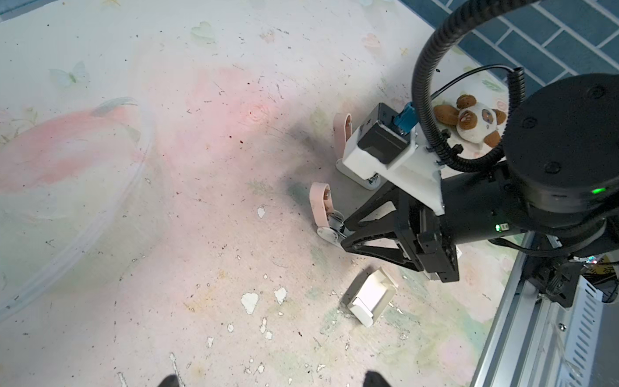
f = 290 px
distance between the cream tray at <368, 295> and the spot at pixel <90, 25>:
50cm
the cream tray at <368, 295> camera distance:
35cm
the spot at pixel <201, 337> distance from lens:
27cm
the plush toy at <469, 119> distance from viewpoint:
51cm
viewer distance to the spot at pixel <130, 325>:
26cm
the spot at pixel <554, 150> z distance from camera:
17cm
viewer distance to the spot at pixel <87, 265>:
26cm
